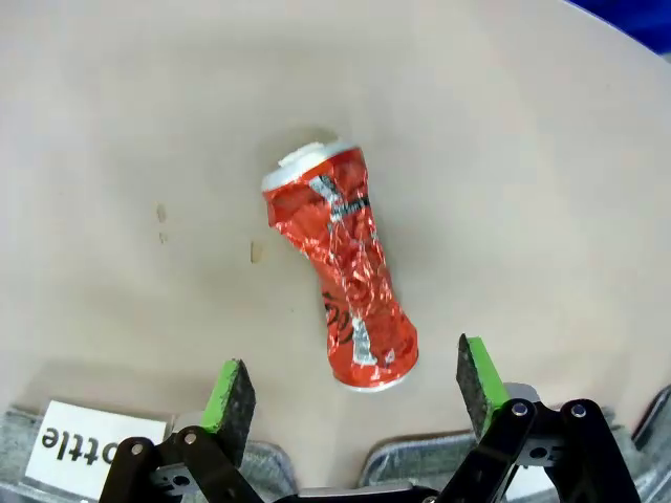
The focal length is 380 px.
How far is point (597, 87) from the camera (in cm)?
19.9
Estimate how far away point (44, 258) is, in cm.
19.7
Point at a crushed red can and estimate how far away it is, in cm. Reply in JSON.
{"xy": [316, 194], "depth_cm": 16.2}
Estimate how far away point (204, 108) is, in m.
0.183
